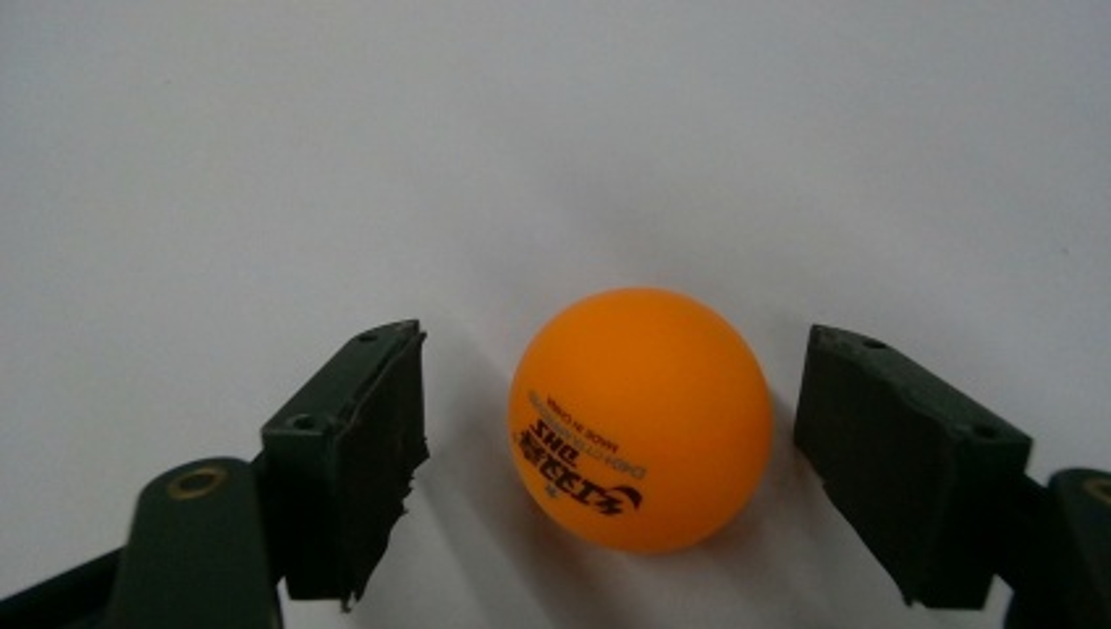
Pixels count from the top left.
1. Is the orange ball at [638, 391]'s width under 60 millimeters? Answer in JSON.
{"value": true}
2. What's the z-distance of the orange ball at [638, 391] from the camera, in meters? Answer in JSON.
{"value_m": 0.073}
